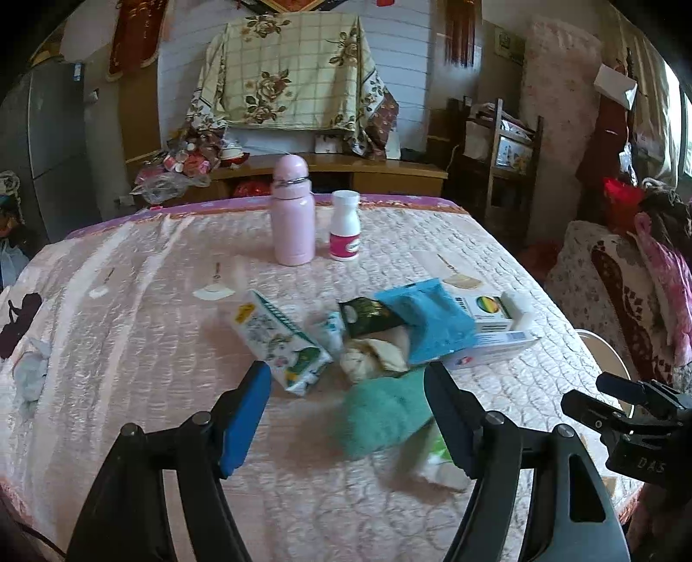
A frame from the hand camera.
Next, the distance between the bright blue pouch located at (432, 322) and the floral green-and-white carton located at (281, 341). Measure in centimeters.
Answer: About 14cm.
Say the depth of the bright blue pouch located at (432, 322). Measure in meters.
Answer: About 0.24m.
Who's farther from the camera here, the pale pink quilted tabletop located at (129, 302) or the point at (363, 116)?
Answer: The point at (363, 116).
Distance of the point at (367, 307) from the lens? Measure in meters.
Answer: About 0.30m.
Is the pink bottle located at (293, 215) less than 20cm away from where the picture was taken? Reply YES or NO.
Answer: NO.
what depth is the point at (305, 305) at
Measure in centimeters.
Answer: About 34cm.
